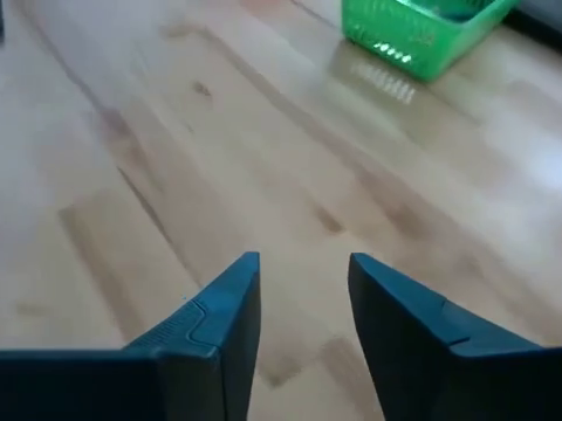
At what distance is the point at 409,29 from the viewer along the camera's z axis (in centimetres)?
27.8

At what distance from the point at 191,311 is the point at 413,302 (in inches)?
1.71

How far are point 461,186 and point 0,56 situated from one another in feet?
1.195

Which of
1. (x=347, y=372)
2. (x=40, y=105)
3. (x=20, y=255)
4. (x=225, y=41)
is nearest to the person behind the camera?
(x=347, y=372)

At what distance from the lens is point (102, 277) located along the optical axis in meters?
0.205

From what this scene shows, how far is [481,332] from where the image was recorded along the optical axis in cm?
6.5

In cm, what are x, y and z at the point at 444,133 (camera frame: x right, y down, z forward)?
(11.7, -5.5, 27.5)

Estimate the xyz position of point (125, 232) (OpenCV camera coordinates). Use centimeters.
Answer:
(-9.0, 1.3, 22.1)

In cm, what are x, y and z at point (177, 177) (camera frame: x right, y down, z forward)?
(-6.6, -2.1, 24.4)

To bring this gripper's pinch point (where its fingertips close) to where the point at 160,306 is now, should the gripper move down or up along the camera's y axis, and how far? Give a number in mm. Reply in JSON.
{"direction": "down", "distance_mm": 32}

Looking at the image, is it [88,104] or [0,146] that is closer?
[0,146]

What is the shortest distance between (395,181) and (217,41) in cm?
19.5

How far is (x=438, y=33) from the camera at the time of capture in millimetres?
262

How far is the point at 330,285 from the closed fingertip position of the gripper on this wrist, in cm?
10.2

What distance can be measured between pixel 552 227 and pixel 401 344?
213mm

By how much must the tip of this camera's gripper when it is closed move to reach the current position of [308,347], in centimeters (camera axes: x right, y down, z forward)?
(0.3, 4.9, 8.0)

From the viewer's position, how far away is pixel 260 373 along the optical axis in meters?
0.182

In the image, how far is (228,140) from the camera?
0.863 ft

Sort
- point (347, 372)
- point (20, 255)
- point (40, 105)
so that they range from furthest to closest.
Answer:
1. point (40, 105)
2. point (20, 255)
3. point (347, 372)

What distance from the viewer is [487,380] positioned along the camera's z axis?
0.051 m

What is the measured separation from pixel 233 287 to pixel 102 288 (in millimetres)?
148

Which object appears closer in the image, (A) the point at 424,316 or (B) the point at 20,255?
(A) the point at 424,316

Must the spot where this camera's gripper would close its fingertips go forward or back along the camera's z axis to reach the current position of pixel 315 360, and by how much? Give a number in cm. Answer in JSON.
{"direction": "forward", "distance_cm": 7.7}

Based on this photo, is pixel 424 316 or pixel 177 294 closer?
pixel 424 316

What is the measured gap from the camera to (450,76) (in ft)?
1.023

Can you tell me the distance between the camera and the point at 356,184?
9.71 inches

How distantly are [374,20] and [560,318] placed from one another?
0.778ft
